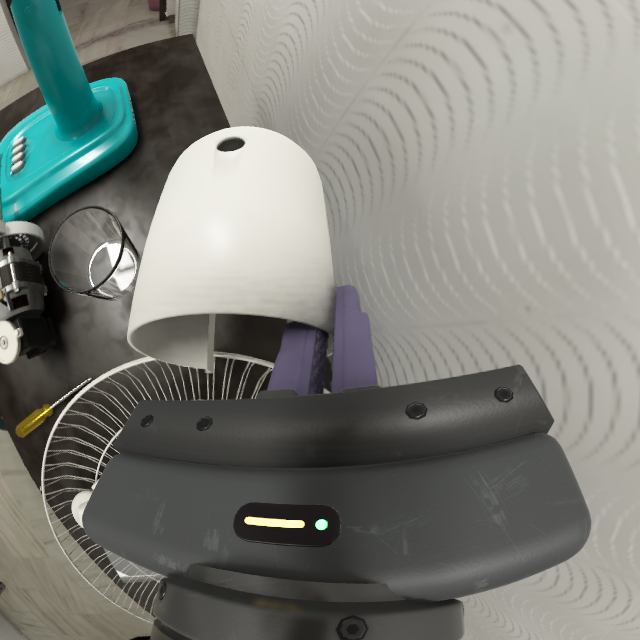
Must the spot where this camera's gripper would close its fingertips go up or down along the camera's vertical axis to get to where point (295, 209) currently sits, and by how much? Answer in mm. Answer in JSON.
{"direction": "up", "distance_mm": 42}

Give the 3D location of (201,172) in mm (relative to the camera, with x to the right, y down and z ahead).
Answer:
(-57, -71, 117)

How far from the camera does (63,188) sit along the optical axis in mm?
224

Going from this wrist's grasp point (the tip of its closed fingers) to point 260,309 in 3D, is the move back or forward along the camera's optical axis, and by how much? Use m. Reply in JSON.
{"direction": "back", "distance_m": 0.055}

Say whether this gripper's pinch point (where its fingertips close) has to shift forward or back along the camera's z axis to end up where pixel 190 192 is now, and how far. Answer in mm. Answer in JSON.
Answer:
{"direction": "back", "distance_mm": 39}

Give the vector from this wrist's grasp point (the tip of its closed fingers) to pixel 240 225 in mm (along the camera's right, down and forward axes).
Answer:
(-38, -29, -46)

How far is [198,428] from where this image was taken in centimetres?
6.4

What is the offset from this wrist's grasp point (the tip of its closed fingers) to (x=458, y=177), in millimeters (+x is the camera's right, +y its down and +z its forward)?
(119, -121, 66)

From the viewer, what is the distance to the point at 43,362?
22.7cm

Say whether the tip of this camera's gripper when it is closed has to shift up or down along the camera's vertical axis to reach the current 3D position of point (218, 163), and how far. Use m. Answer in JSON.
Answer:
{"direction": "up", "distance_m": 0.067}

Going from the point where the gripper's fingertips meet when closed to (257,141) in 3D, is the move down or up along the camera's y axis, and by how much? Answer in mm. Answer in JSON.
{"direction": "up", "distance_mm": 86}

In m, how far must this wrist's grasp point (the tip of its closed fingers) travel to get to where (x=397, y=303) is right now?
0.243

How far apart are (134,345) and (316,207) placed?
118mm

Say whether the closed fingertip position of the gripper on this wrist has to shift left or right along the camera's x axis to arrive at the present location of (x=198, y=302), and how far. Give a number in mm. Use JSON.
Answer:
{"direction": "left", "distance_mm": 48}

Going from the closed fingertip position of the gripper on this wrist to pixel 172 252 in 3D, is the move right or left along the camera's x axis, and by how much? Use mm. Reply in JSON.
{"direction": "left", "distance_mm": 65}

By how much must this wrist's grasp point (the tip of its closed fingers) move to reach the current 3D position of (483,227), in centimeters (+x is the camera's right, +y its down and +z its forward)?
(13.7, -7.3, 6.4)

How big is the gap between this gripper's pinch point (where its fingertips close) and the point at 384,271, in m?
0.245

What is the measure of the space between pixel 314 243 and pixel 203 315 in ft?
0.350

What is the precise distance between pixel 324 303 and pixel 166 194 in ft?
0.325

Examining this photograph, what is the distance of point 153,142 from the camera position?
0.286m
